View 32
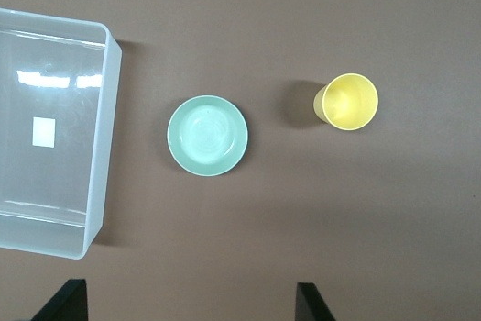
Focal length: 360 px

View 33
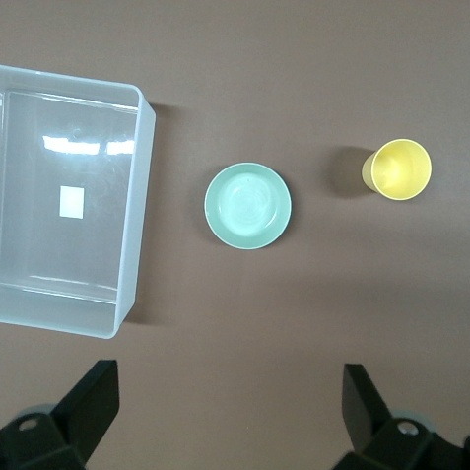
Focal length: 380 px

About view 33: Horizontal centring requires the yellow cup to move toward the left.
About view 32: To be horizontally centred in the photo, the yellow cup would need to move left.
